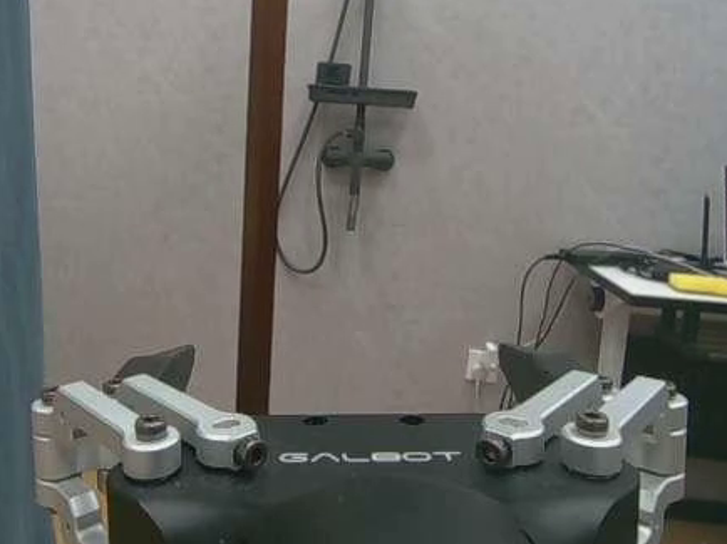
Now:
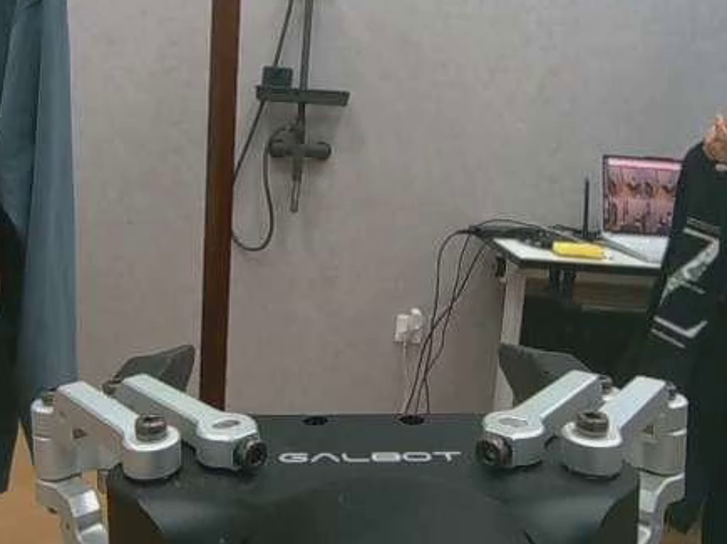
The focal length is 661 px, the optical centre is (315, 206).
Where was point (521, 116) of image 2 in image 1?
[620, 119]
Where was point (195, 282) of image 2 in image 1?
[238, 307]
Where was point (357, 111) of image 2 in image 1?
[425, 114]
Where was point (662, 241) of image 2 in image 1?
out of view
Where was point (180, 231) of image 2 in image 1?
[221, 250]
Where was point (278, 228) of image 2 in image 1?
[333, 248]
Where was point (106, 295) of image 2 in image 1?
[140, 319]
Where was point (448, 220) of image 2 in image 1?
[532, 242]
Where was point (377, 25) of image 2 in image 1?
[449, 15]
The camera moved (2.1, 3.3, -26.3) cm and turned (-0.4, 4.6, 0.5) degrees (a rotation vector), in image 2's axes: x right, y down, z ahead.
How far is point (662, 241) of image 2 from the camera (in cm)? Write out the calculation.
Same point in image 1: out of view, so can't triangulate
Depth ~ 179.6 cm
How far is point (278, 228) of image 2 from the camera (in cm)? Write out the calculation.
Same point in image 1: (333, 248)
Lens distortion: small
With the camera's turn undone = (333, 248) rotated by (0.4, -4.6, -0.5) degrees = (280, 243)
Disparity in y = 243 - 228 = 15 px
Pixels from centre = 243 - 206 = 37 px
Depth = (focal length * move down - pixels from centre * move ahead) / disparity = (661 * 3.3 - 37 * (-26.3)) / 15 = (2181.3 - (-973.1)) / 15 = 3154.4 / 15 = 210.3 cm
